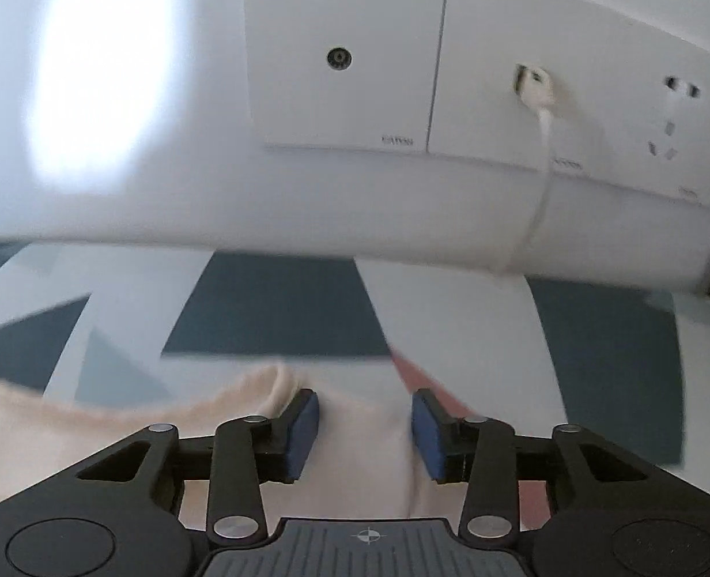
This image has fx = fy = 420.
Question: Seen from the camera, which is farther off, the surface at column 514, row 330 or the surface at column 155, row 434?
Answer: surface at column 514, row 330

Question: Please identify which of the surface at column 535, row 256 and the surface at column 611, row 383 is nearest the camera.
Answer: surface at column 611, row 383

Question: What is the true 3D distance from the surface at column 626, row 228 to the surface at column 535, row 256? Use centimeters. Number only.
Answer: 6.2

Question: What is the distance between the camera and the surface at column 669, row 108? Use centimeters. Number only.
Answer: 16.8

Question: Can you tell how far the surface at column 626, row 228 is from the camera? Use centimeters. Number only.
Answer: 22.1

Question: The surface at column 0, row 204 is how far from the camera? Use centimeters. Number only.
Answer: 23.0

Question: What is the distance between the surface at column 611, row 383 and the surface at column 155, row 434, measured point to point? Use centimeters. Number only.
Answer: 19.7

Question: I'm wondering how far the surface at column 0, row 204 is from the surface at column 669, row 108. Use centimeters. Number only.
Answer: 42.9

